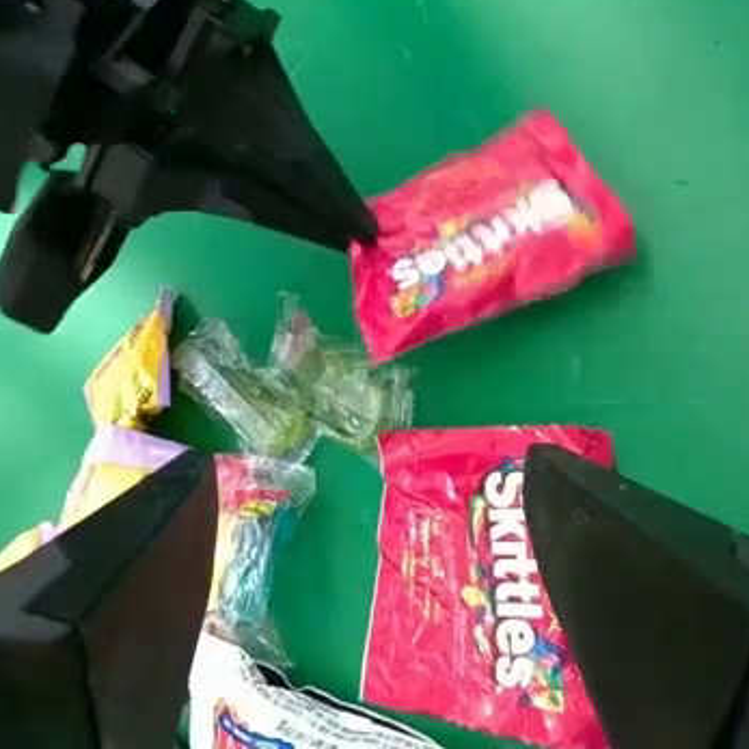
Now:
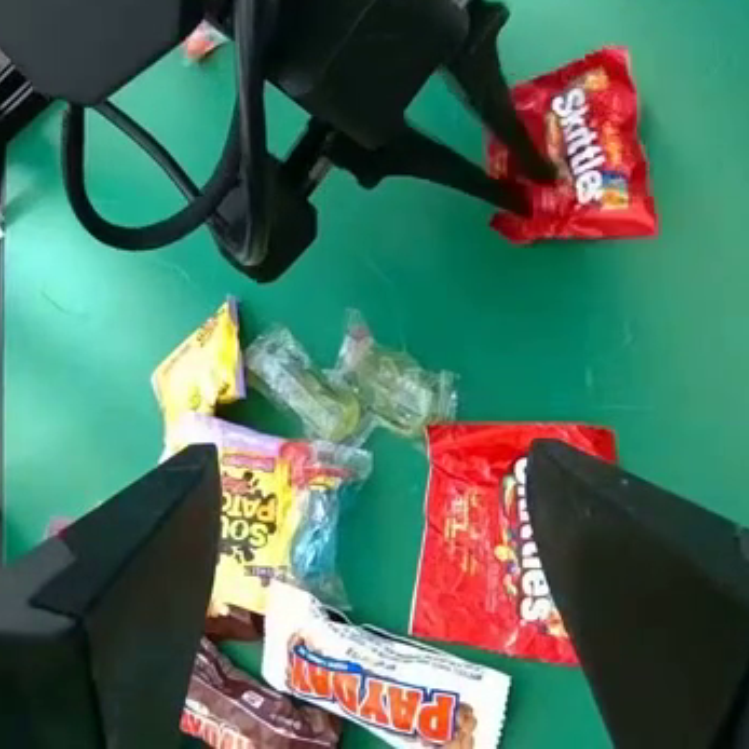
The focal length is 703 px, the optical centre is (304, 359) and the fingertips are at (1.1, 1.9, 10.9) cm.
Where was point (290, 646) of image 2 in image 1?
[215, 715]
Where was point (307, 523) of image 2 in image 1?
[237, 558]
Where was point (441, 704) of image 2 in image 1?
out of view
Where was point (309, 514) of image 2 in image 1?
[240, 547]
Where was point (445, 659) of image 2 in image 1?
[401, 737]
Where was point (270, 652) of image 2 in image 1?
[196, 721]
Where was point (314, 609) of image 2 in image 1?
[243, 669]
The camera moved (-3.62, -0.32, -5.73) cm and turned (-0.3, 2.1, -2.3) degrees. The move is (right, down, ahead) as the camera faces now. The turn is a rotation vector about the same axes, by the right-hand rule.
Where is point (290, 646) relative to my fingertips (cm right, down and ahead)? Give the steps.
Same point in image 1: (215, 715)
Lens distortion: small
Without the rotation = (215, 715) rotated by (0.3, -2.1, 2.3) degrees = (175, 708)
Disparity in x = 175 − 290 = -115 px
Pixels from centre = 175 − 304 = -129 px
Depth = (focal length × move right − pixels from centre × move ahead) ÷ disparity = (703 × (-3.62) − (-129) × (-5.73)) ÷ (-115) = (-2544.86 − 739.17) ÷ (-115) = -3284.03 ÷ (-115) = 28.6 cm
Right of the camera = (x − centre x) × depth ÷ focal length = (290 − 304) × 28.6 ÷ 703 = -0.6 cm
Down from the camera = (y − centre y) × depth ÷ focal length = (646 − 359) × 28.6 ÷ 703 = 11.7 cm
Offset = (right, down, depth) − fingertips = (-0.6, 11.7, 28.6) − (1.1, 1.9, 10.9) = (-1.7, 9.8, 17.7) cm
Would the fingertips close on that exact spot? no
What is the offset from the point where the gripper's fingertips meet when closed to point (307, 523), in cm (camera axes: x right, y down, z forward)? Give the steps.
Same point in image 1: (237, 558)
Lens distortion: small
Without the rotation = (237, 558) rotated by (0.3, -2.1, 2.3) degrees = (203, 552)
Disparity in x = 203 − 307 = -104 px
Pixels from centre = 203 − 304 = -101 px
Depth = (focal length × move right − pixels from centre × move ahead) ÷ disparity = (703 × (-3.62) − (-101) × (-5.73)) ÷ (-104) = (-2544.86 − 578.73) ÷ (-104) = -3123.59 ÷ (-104) = 30.0 cm
Right of the camera = (x − centre x) × depth ÷ focal length = (307 − 304) × 30.0 ÷ 703 = 0.1 cm
Down from the camera = (y − centre y) × depth ÷ focal length = (523 − 359) × 30.0 ÷ 703 = 7.0 cm
Offset = (right, down, depth) − fingertips = (0.1, 7.0, 30.0) − (1.1, 1.9, 10.9) = (-1.0, 5.1, 19.1) cm
Would the fingertips close on that exact spot? no
